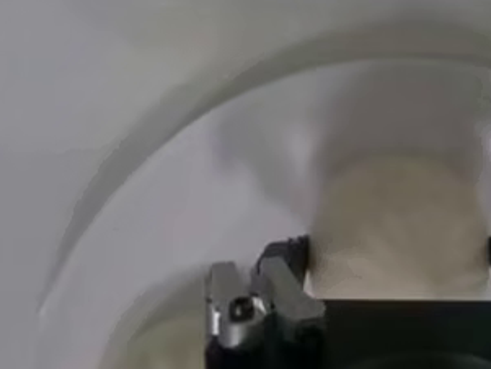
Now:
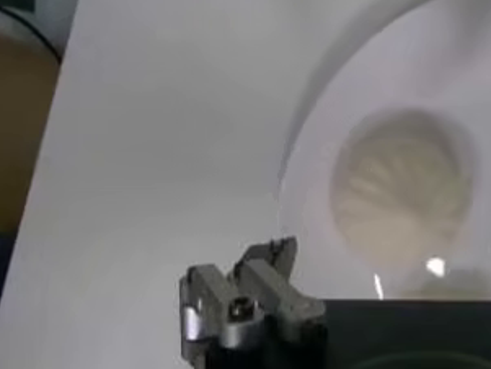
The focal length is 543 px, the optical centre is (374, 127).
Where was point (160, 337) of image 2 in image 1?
out of view
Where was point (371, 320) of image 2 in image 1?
on the gripper
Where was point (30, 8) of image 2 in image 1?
out of view
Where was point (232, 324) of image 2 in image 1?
on the gripper
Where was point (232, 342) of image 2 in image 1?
on the gripper
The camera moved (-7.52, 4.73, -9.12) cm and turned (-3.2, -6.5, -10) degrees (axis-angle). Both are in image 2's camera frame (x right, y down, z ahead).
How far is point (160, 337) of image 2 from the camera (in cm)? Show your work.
Same point in image 1: out of view, so can't triangulate
Depth: about 34.5 cm
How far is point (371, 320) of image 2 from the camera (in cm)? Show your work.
Same point in image 1: it moves with the camera, so can't triangulate
Depth: about 16.0 cm
